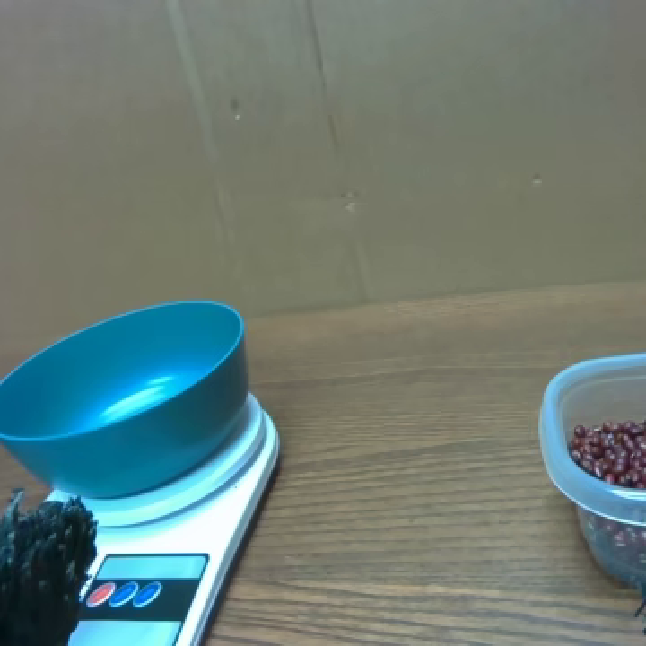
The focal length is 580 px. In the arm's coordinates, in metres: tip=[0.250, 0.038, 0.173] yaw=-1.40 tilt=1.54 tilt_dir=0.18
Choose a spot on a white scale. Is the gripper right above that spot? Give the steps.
White scale: at (174, 528)
Where the gripper would land: below the image
Offset right in the image: about -0.153 m
Offset up in the image: about 0.184 m
Image right, in the arm's axes = (cos(yaw), sin(yaw)) = (cos(-1.40), sin(-1.40)) = (0.170, -0.985)
Image up, in the arm's axes = (-sin(yaw), cos(yaw)) = (0.985, 0.170)
Move = offset right * image right + offset up * image up = -0.153 * (0.170, -0.985) + 0.184 * (0.985, 0.170) = (0.155, 0.182) m
Goal = tip + move = (0.250, 0.038) + (0.155, 0.182) = (0.405, 0.220) m
Length of the move = sqrt(0.155^2 + 0.182^2) = 0.239 m
Lined up (within 0.02 m)? 0.239 >= 0.02, so no
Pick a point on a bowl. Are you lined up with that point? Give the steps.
Bowl: at (99, 445)
Where the gripper would land: below the image
Offset right in the image: about -0.172 m
Offset up in the image: about 0.181 m
Image right, in the arm's axes = (cos(yaw), sin(yaw)) = (cos(-1.40), sin(-1.40)) = (0.170, -0.985)
Image up, in the arm's axes = (-sin(yaw), cos(yaw)) = (0.985, 0.170)
Move = offset right * image right + offset up * image up = -0.172 * (0.170, -0.985) + 0.181 * (0.985, 0.170) = (0.149, 0.200) m
Goal = tip + move = (0.250, 0.038) + (0.149, 0.200) = (0.399, 0.238) m
Length of the move = sqrt(0.149^2 + 0.200^2) = 0.249 m
Lined up (within 0.02 m)? 0.249 >= 0.02, so no
